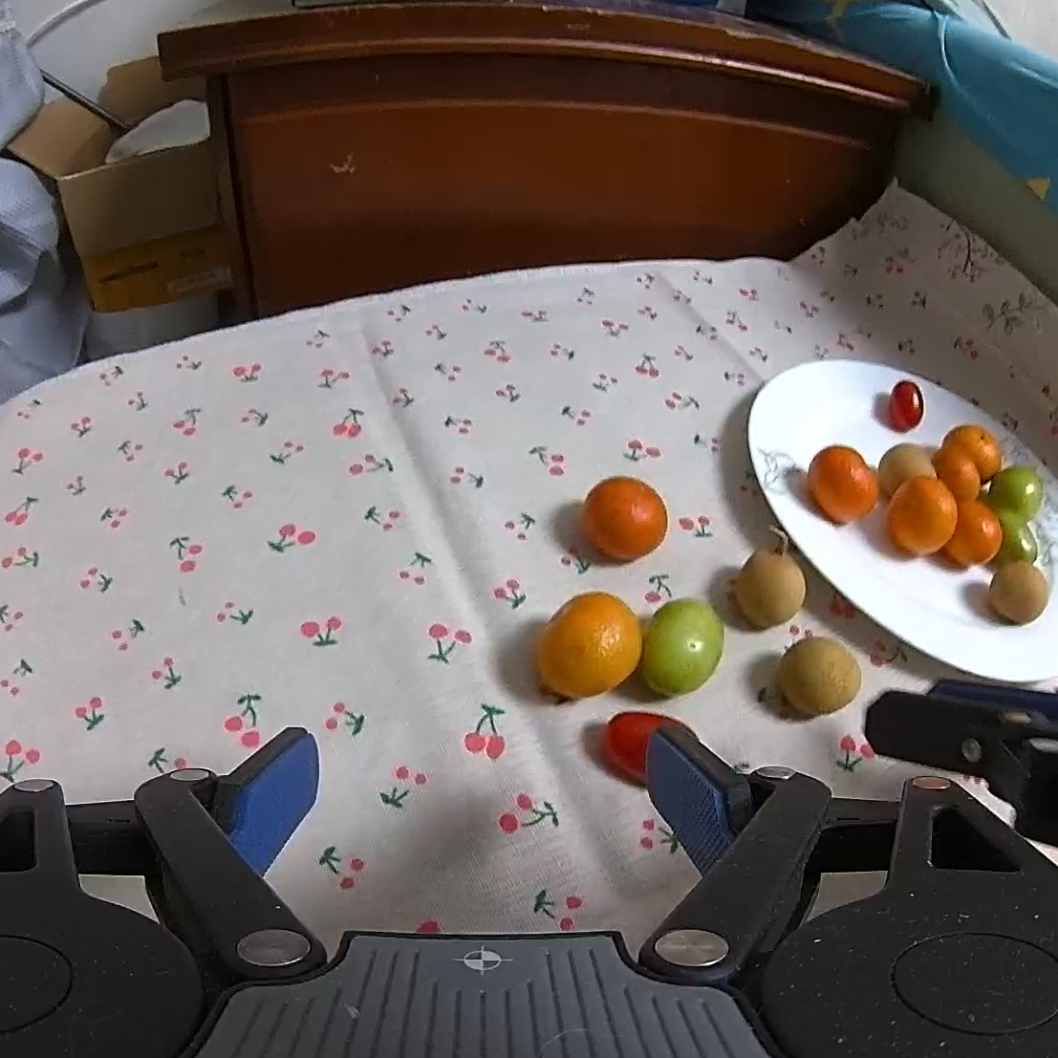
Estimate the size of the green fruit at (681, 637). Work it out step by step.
Real span ≈ 3.2 cm
Edges: (681, 598), (681, 695)
Span in pixels = 695 − 598 = 97 px
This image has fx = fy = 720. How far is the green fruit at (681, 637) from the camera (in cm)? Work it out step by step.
Distance = focal length × real span ÷ span in pixels = 720 × 3.2 ÷ 97 = 23.8 cm
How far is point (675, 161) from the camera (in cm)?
39.2
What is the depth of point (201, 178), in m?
0.446
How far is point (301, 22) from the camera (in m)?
0.276
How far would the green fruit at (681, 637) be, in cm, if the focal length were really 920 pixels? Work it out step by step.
Distance = focal length × real span ÷ span in pixels = 920 × 3.2 ÷ 97 = 30.4 cm
